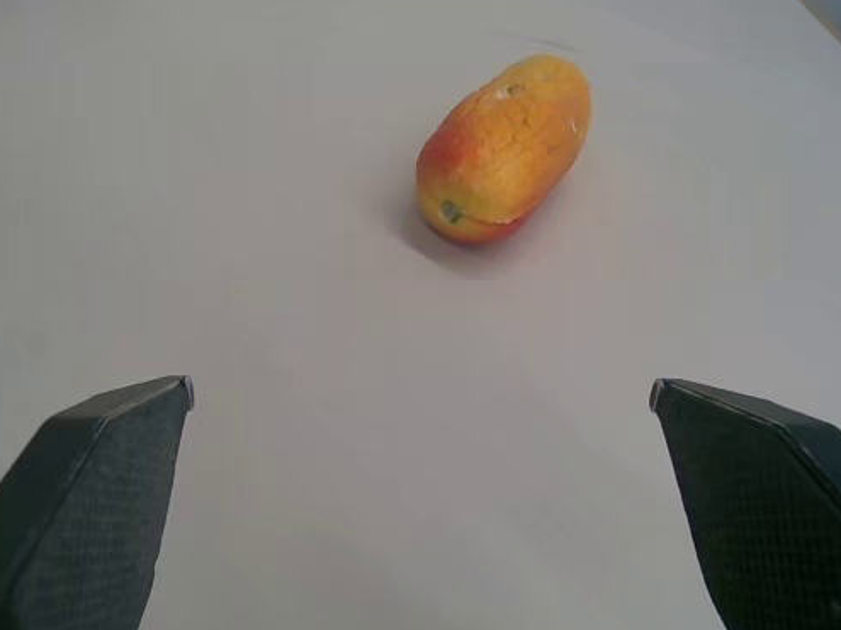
Q: How wide does the hand have to open to take the mango at pixel (510, 140)? Measure in meters. Just the number.
A: 0.046
